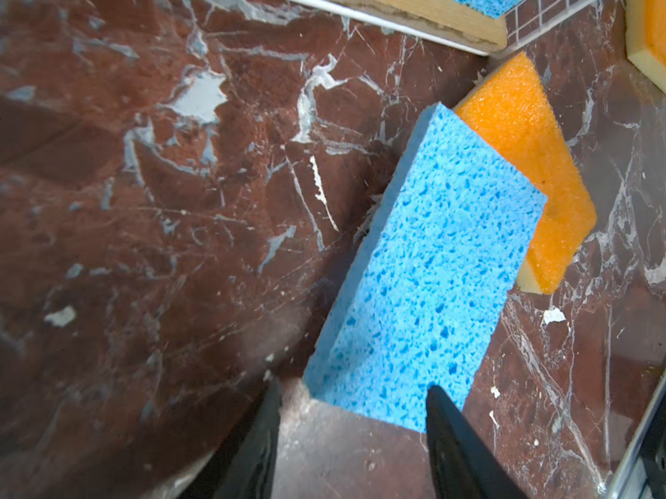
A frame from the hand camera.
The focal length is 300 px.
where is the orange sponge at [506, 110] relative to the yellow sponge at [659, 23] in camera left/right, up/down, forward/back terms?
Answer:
Left by 20.4 centimetres; down by 12.1 centimetres; back by 11.6 centimetres.
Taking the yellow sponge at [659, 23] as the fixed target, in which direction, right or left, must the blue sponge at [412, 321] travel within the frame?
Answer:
Right.
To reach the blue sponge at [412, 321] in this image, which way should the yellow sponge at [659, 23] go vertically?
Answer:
Down.
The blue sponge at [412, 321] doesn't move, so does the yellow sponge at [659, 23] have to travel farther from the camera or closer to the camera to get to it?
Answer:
Closer.
